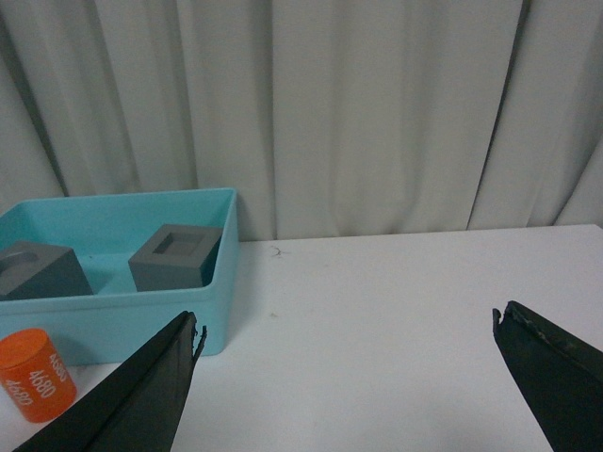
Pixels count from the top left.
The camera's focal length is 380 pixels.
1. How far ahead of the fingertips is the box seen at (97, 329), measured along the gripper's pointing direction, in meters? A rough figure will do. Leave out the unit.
0.20
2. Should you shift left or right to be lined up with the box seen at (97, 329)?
left
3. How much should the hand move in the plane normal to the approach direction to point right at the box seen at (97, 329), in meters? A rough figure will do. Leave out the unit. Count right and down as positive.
[-0.22, 0.21]
